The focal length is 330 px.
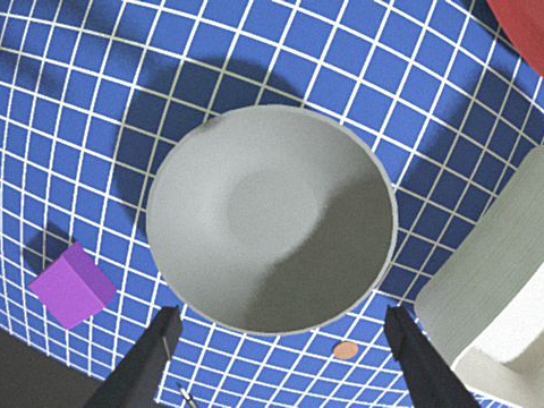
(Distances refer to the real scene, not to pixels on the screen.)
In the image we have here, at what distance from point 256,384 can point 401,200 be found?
228 millimetres

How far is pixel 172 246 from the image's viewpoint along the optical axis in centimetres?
21.4

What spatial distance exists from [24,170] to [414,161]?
1.029 ft

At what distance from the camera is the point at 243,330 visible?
22.0 cm

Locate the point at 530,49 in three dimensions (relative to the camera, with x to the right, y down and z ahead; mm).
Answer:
(190, -114, 172)

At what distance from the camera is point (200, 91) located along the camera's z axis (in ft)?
0.68

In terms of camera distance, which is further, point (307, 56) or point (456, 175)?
point (456, 175)

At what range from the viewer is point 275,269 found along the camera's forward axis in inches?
9.68

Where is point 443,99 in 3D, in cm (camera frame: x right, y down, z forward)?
(12.2, -7.5, 20.7)

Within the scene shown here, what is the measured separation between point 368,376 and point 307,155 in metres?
0.24

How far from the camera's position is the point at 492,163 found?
0.728ft

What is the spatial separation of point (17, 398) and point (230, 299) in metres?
2.41

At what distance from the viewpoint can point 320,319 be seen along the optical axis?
8.68 inches

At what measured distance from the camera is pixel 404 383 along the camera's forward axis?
1.000ft

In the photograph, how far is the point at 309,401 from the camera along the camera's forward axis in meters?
0.31

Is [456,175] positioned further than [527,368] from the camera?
No
